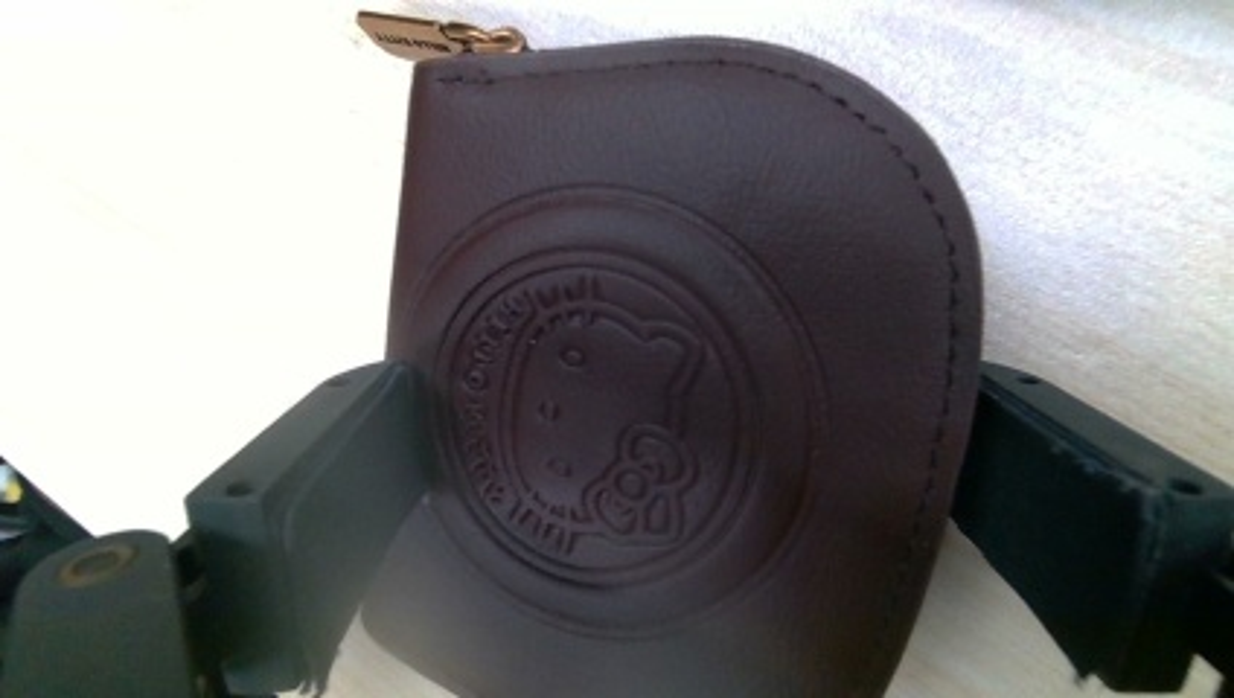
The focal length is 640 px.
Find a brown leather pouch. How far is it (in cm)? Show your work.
Location: (688, 298)
Edges: (387, 349), (973, 398)
Size in pixels = √((973 - 387)² + (398 - 349)²) = 588 px
Actual size ≈ 8.1 cm
Distance = focal length · actual size / size in pixels = 640 · 8.1 / 588 = 8.8 cm
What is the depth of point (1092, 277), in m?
0.09
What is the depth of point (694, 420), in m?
0.08
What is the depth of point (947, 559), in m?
0.10
